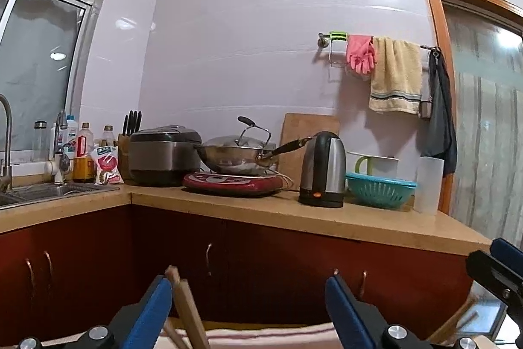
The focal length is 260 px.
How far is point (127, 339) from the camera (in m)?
0.07
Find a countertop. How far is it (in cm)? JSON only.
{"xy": [334, 219], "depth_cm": 62.0}
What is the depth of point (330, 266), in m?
0.63
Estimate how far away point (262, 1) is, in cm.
109.1
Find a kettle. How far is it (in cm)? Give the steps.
Location: (322, 168)
Endpoints: (301, 166), (346, 171)
Apparent size = sqrt((346 - 301)**2 + (171 - 166)**2) = 45 px
Actual size ~ 14.2 cm
Depth = focal length * actual size / apparent size = 260 * 14.2 / 45 = 82.0 cm
